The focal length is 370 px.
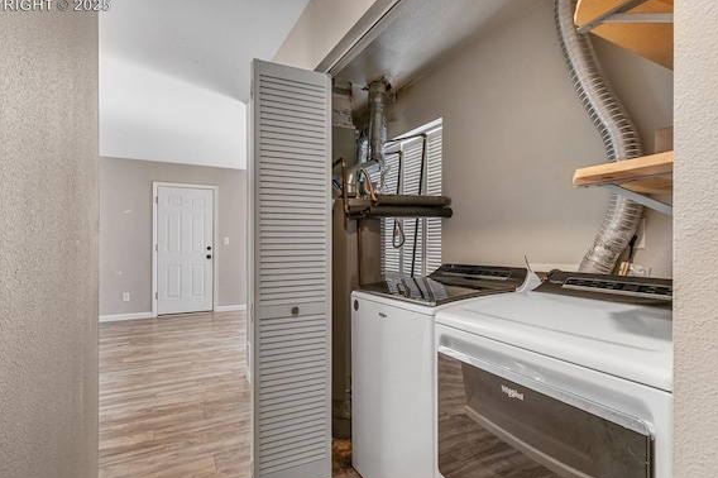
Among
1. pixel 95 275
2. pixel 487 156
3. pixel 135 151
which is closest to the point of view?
pixel 95 275

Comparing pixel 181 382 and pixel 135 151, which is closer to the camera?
pixel 181 382

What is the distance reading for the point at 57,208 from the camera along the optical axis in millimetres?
1057

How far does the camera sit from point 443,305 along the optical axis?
1.38 meters

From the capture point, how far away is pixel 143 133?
4.23 metres

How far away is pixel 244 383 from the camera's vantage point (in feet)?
10.0

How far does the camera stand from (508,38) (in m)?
1.97

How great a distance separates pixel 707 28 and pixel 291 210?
147 centimetres

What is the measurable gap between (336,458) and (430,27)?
241cm

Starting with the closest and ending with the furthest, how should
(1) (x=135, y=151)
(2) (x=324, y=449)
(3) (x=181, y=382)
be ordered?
(2) (x=324, y=449), (3) (x=181, y=382), (1) (x=135, y=151)

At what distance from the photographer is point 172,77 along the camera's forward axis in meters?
2.78

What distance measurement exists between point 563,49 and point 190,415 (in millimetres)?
2979

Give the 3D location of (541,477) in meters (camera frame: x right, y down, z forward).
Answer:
(0.48, 0.62, 0.97)

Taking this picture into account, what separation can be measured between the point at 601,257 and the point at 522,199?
0.56 m

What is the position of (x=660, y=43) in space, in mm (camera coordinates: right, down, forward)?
(839, -544, 1023)

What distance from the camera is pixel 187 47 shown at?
2.35 metres

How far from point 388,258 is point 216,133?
2619 mm

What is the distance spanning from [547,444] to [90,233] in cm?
166

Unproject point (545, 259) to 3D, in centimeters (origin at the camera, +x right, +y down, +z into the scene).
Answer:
(91, 10, 180)

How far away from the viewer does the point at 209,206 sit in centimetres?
587

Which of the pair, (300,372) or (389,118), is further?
(389,118)

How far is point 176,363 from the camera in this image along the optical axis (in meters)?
3.51

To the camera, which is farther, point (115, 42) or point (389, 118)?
point (389, 118)
